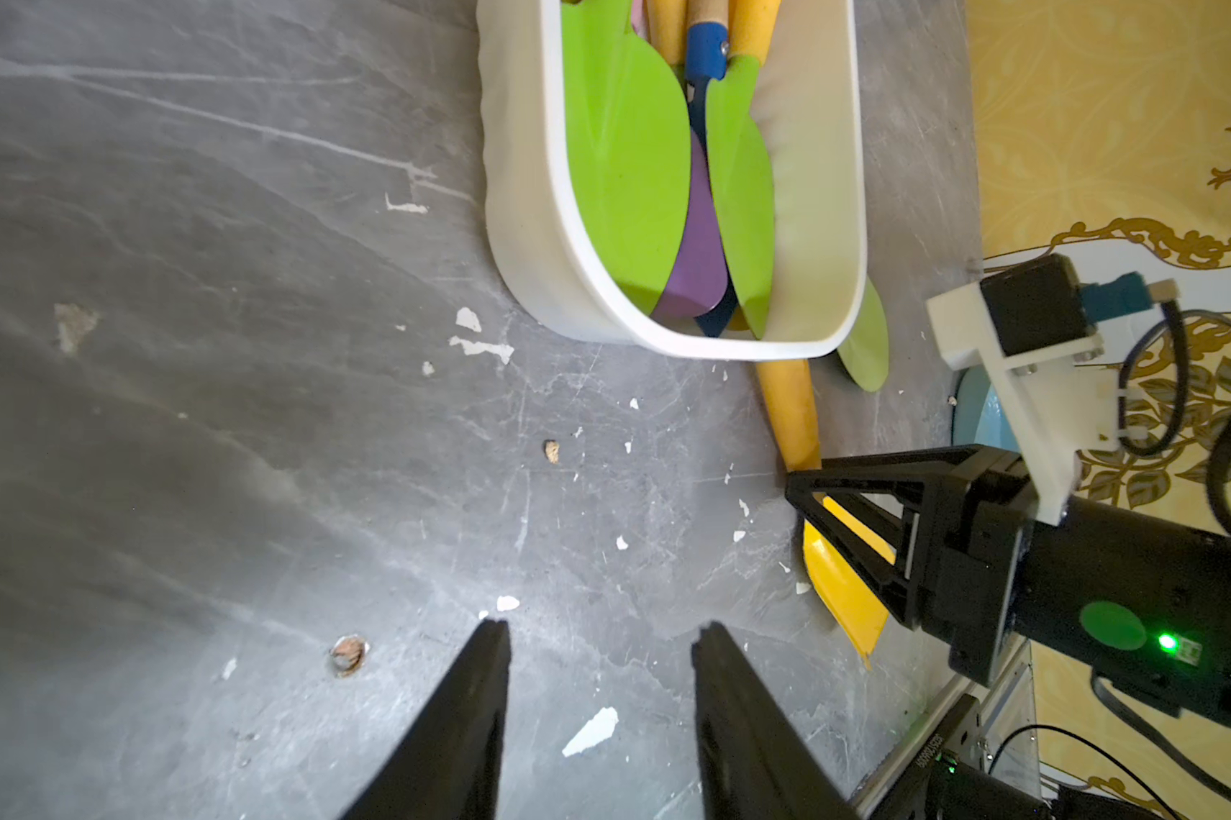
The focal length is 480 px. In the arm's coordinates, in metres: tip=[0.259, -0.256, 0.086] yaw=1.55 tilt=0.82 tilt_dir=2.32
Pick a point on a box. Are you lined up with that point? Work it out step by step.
Box: pixel (519, 219)
Going straight down, the gripper lands at: (441, 556)
Offset right in the image ≈ 0.006 m
Offset up in the image ≈ 0.094 m
Image right, in the arm's axes = (cos(yaw), sin(yaw)) = (cos(1.55), sin(1.55)) = (0.021, 1.000)
Image up, in the arm's axes = (-sin(yaw), cos(yaw)) = (-1.000, 0.021)
Move = offset right × image right + offset up × image up = 0.006 × (0.021, 1.000) + 0.094 × (-1.000, 0.021) = (-0.094, 0.008) m
Goal = tip + move = (0.259, -0.256) + (-0.094, 0.008) = (0.165, -0.248) m
Distance to move = √((-0.094)² + 0.008²) = 0.094 m
Lined up (within 0.02 m)? 0.094 ≥ 0.02, so no
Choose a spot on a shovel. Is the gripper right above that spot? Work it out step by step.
Shovel: pixel (843, 593)
Going straight down, the gripper lands at: (441, 556)
Offset right in the image ≈ 0.240 m
Offset up in the image ≈ -0.058 m
Image right, in the arm's axes = (cos(yaw), sin(yaw)) = (cos(1.55), sin(1.55)) = (0.021, 1.000)
Image up, in the arm's axes = (-sin(yaw), cos(yaw)) = (-1.000, 0.021)
Move = offset right × image right + offset up × image up = 0.240 × (0.021, 1.000) + (-0.058) × (-1.000, 0.021) = (0.063, 0.239) m
Goal = tip + move = (0.259, -0.256) + (0.063, 0.239) = (0.322, -0.017) m
Distance to move = √(0.063² + 0.239²) = 0.247 m
Lined up (within 0.02 m)? 0.247 ≥ 0.02, so no
